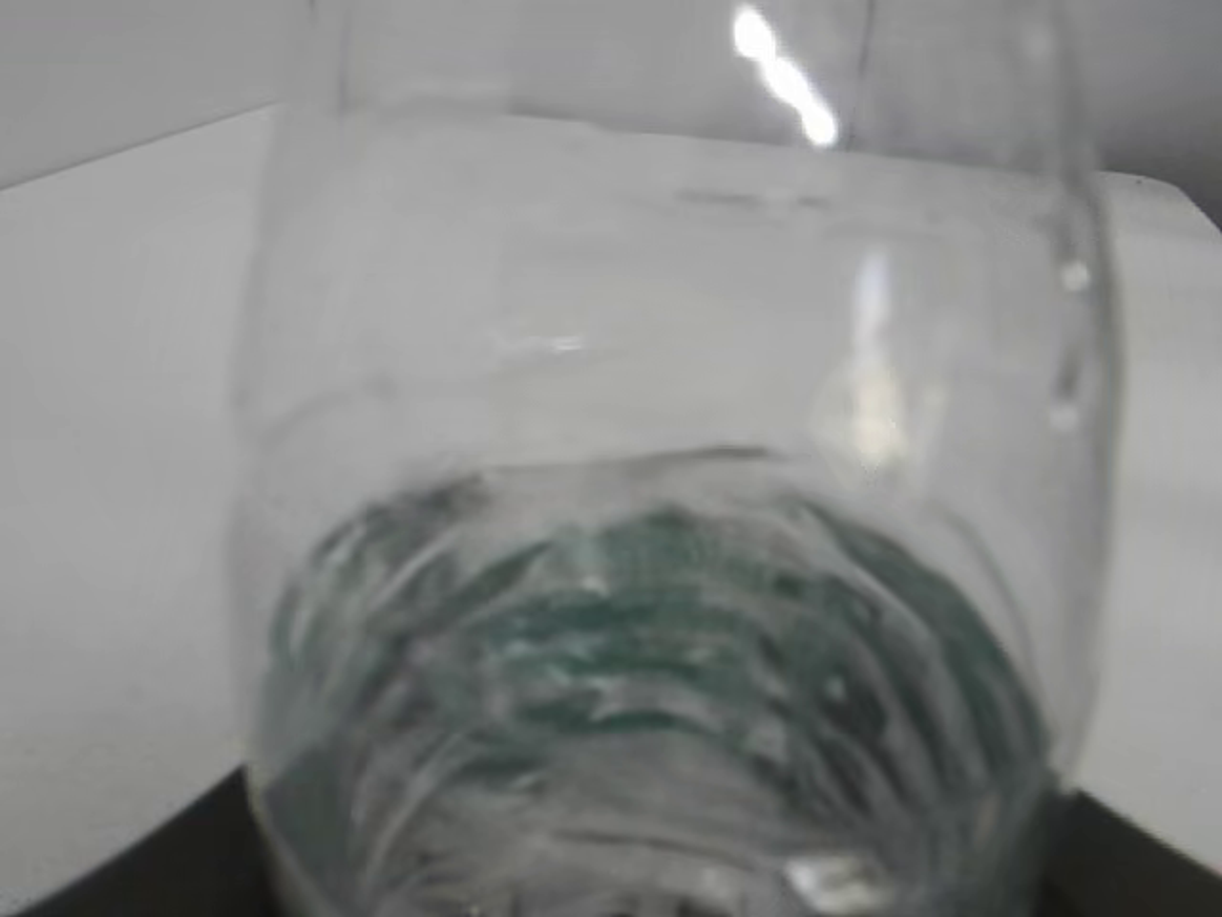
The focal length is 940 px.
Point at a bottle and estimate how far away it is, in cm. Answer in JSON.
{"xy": [676, 363], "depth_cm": 35.8}
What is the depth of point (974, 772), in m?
0.09
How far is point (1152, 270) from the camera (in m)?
0.46
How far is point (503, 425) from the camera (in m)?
0.31
